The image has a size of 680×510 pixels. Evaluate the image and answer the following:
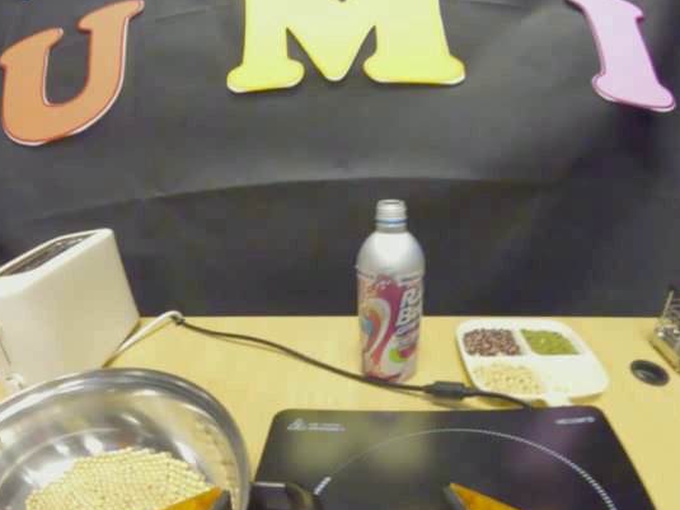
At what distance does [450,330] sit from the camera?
0.507 meters

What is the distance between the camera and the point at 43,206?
24.08 inches

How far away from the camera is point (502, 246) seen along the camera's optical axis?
63.0cm

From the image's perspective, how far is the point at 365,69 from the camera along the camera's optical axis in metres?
0.571

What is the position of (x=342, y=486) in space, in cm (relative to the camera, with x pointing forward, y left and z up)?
(22.9, -0.3, -17.2)

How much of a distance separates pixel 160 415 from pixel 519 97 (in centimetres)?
66.8

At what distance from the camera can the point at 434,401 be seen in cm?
37.4

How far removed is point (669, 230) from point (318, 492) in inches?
29.62

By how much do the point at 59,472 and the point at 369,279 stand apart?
350 mm

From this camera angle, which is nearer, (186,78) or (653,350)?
(653,350)

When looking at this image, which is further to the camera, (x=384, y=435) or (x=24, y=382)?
(x=24, y=382)

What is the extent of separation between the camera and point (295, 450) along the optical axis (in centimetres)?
26.6

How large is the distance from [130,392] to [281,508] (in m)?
0.176

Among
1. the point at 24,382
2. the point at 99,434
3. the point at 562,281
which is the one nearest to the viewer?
the point at 99,434

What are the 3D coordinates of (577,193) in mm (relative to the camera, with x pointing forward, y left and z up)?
(586, -385, 135)

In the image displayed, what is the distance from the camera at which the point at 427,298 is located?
66.9cm

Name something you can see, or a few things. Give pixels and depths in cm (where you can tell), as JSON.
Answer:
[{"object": "black induction cooktop", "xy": [479, 466], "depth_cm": 23.5}, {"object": "metal bottle", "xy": [390, 294], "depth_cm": 37.9}, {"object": "pot", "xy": [60, 447], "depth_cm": 25.6}, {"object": "black cable", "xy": [328, 369]}]

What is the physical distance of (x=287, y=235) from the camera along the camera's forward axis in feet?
2.124
